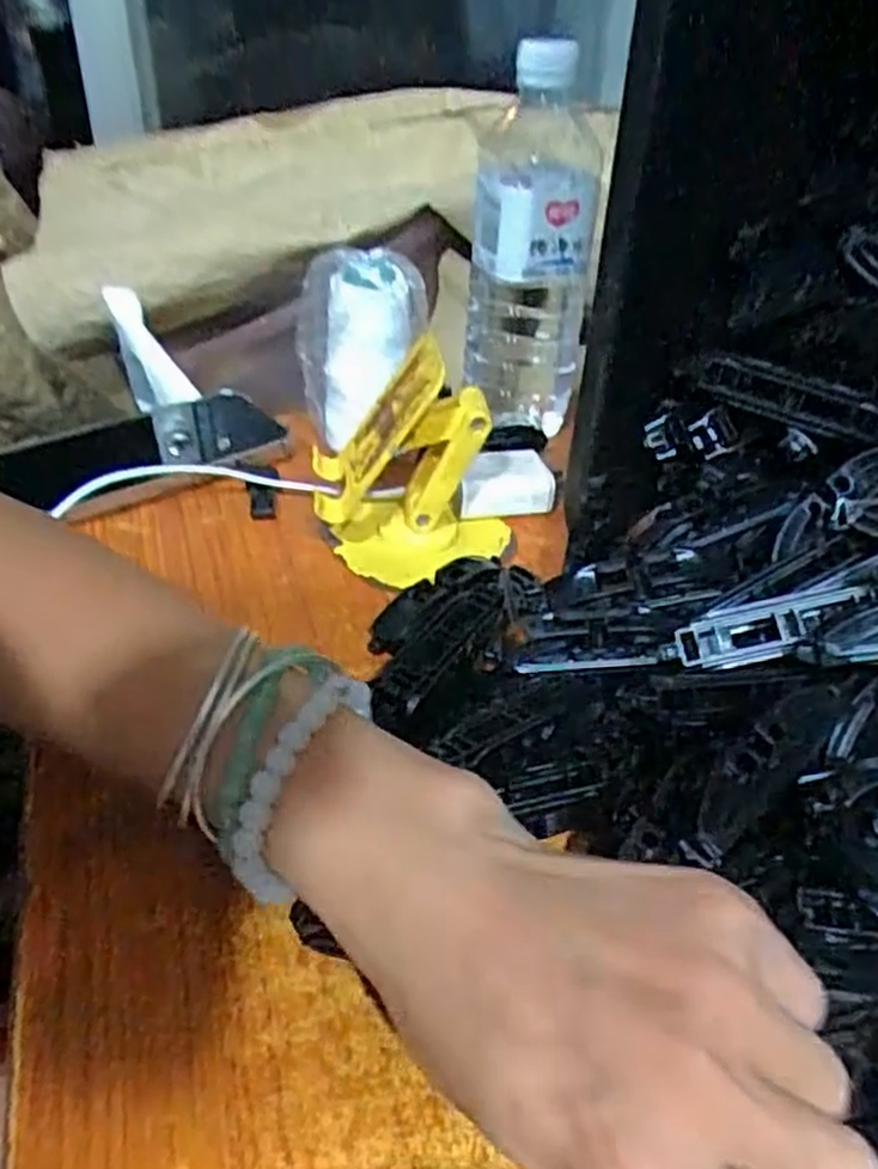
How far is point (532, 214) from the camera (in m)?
0.474
